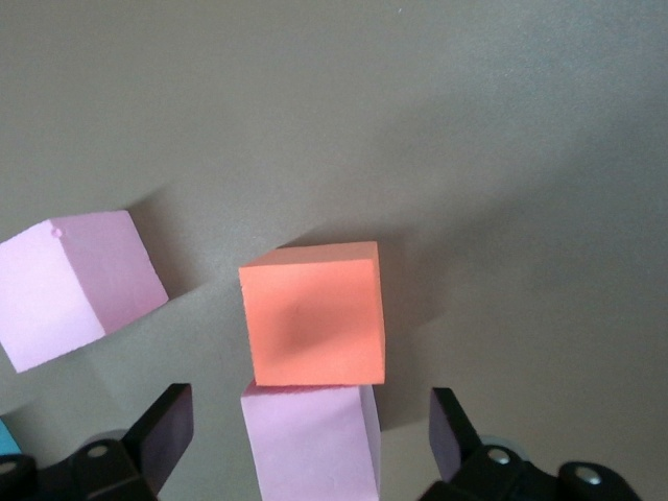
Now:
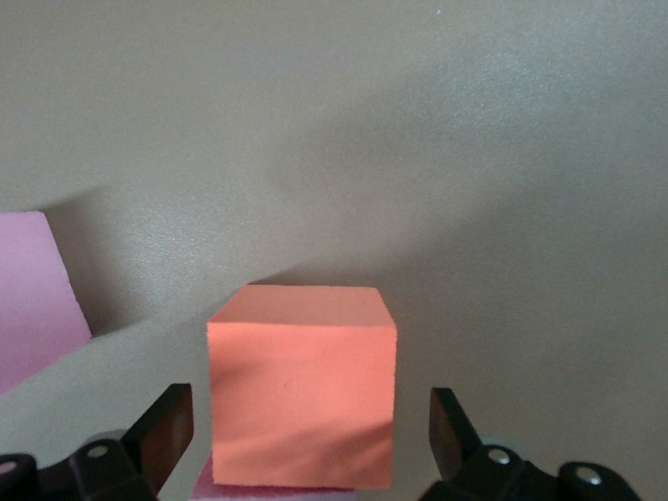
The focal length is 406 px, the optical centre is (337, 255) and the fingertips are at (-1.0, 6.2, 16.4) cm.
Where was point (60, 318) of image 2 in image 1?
[145, 285]
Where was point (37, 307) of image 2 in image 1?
[129, 277]
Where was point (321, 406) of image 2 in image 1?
[325, 321]
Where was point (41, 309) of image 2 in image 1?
[132, 278]
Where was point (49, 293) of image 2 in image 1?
[136, 269]
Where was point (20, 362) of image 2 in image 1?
[121, 313]
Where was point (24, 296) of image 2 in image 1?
[120, 269]
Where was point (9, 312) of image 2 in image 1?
[112, 279]
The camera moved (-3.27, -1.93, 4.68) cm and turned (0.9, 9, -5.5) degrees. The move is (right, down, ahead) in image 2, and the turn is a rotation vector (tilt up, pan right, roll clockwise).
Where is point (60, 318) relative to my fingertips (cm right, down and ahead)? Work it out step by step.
Same point in image 1: (145, 285)
Lens distortion: small
Without the rotation = (145, 285) rotated by (-0.9, -9, 5.5) degrees = (57, 271)
Parallax in y = 271 - 318 = -47 px
Pixels from centre = 271 - 255 = 16 px
Depth = (focal length * move down - pixels from centre * move ahead) / parallax = (406 * (-1.93) - 16 * 4.68) / (-47) = (-783.58 - 74.88) / (-47) = -858.46 / (-47) = 18.3 cm
Right of the camera: about -12.7 cm
Down from the camera: about 2.9 cm
From the fingertips = (right, down, depth) - fingertips = (-12.7, 2.9, 18.3) - (-1.0, 6.2, 16.4) = (-11.7, -3.3, 1.9) cm
Between the fingers? no
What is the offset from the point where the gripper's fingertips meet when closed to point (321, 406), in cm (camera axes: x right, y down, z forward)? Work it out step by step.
Same point in image 1: (325, 321)
Lens distortion: small
Without the rotation = (325, 321) rotated by (-0.9, -9, 5.5) degrees = (254, 324)
Parallax in y = 324 - 406 = -82 px
Pixels from centre = 324 - 255 = 69 px
Depth = (focal length * move down - pixels from centre * move ahead) / parallax = (406 * (-1.93) - 69 * 4.68) / (-82) = (-783.58 - 322.92) / (-82) = -1106.5 / (-82) = 13.5 cm
Right of the camera = (x - centre x) * depth / focal length = (321 - 337) * 13.5 / 406 = -0.5 cm
Down from the camera = (y - centre y) * depth / focal length = (406 - 255) * 13.5 / 406 = 5.0 cm
From the fingertips = (right, down, depth) - fingertips = (-0.5, 5.0, 13.5) - (-1.0, 6.2, 16.4) = (0.5, -1.2, -2.9) cm
Between the fingers? maybe
